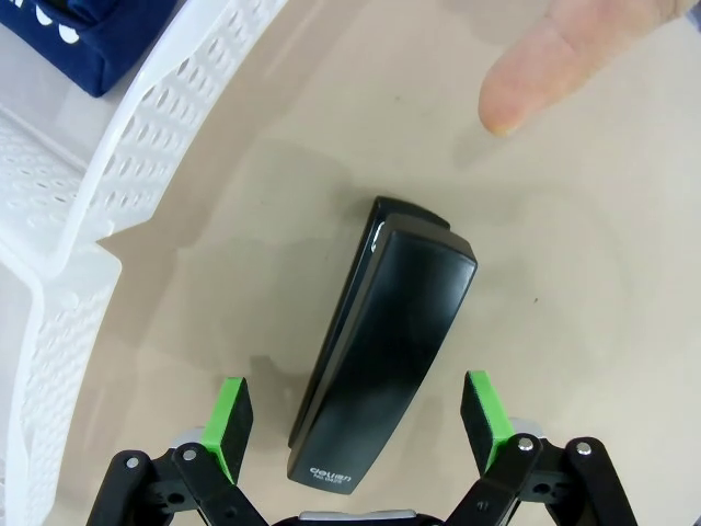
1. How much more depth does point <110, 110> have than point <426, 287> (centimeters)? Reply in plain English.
Roughly 3.8 centimeters farther from the camera.
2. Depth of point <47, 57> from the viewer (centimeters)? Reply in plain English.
13.4 centimeters or so.
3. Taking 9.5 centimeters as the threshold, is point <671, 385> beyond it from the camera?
Yes
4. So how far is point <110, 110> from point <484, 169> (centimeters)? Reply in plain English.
approx 16.9 centimeters
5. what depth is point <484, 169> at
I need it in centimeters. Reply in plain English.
Looks like 16.0 centimeters.
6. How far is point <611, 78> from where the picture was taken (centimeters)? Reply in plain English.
Its depth is about 15.4 centimeters.
